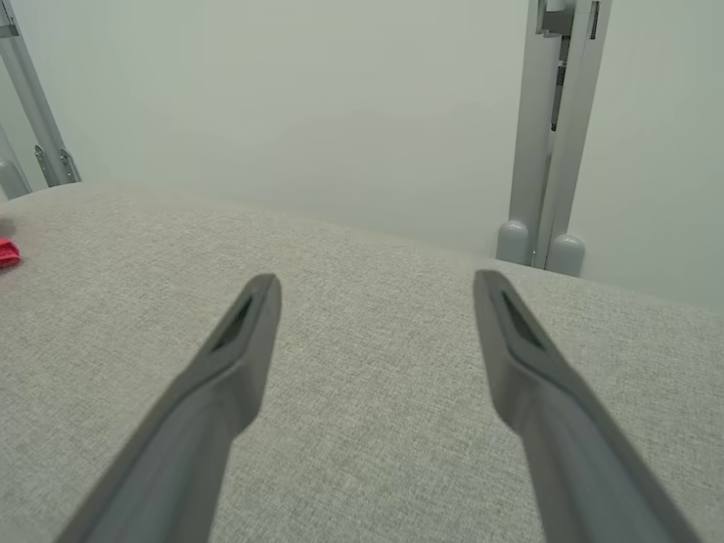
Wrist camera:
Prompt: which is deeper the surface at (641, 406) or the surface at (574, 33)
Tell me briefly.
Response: The surface at (574, 33) sits farther back.

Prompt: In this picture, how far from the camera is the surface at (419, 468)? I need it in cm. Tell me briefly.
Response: I'd say 20.3 centimeters.

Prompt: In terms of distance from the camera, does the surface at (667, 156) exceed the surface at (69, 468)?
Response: yep

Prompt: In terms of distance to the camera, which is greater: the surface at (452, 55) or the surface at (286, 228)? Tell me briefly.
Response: the surface at (452, 55)

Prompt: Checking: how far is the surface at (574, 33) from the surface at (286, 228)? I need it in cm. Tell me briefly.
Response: Looks like 35.6 centimeters.

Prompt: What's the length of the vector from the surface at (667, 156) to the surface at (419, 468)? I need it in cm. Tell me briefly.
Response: 45.6 centimeters or so.

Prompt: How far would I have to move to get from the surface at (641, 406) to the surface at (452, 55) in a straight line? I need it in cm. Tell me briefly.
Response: That's roughly 45.9 centimeters.

